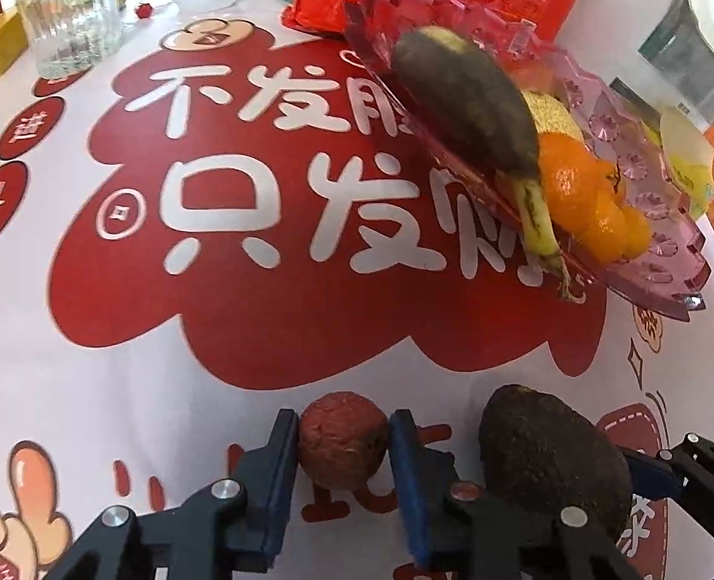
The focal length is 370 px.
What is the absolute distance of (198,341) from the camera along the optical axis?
0.132 meters

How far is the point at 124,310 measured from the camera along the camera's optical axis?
0.128m

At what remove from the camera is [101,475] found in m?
0.099

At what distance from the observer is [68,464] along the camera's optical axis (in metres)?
0.096

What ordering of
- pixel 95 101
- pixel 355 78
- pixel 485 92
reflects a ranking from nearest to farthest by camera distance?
pixel 485 92 → pixel 95 101 → pixel 355 78

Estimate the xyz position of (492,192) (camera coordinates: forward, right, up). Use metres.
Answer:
(0.111, 0.044, 0.032)

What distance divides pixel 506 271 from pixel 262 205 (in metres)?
0.130

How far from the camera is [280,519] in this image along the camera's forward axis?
71 millimetres

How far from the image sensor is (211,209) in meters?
0.158

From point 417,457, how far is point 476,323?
0.094 metres

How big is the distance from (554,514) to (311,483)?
88 mm

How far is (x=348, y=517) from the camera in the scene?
4.63 inches

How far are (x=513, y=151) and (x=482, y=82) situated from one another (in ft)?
0.069

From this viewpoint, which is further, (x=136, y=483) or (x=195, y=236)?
(x=195, y=236)

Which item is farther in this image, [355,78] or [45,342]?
[355,78]

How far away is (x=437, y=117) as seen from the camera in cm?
10.6

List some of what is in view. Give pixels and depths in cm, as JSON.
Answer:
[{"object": "tabletop", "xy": [100, 402], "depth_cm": 11.0}, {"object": "lychee", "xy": [342, 443], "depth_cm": 10.1}]

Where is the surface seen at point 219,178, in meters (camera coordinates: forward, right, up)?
(0.167, -0.066, 0.056)
